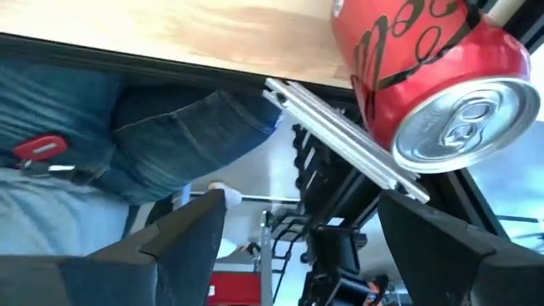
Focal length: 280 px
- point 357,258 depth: 16.2 in
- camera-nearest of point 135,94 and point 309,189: point 135,94
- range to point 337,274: 14.7 in
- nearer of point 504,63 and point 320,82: point 504,63
